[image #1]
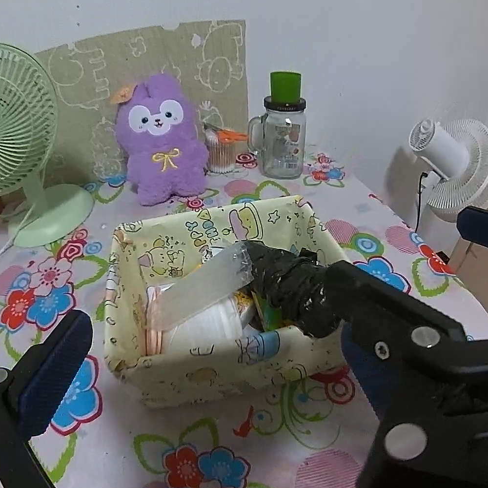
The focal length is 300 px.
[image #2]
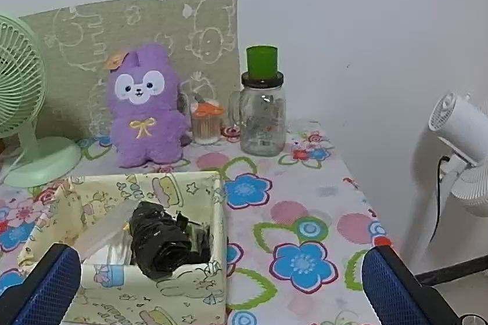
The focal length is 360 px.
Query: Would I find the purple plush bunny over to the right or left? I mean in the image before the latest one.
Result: left
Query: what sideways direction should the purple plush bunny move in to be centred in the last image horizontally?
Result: right
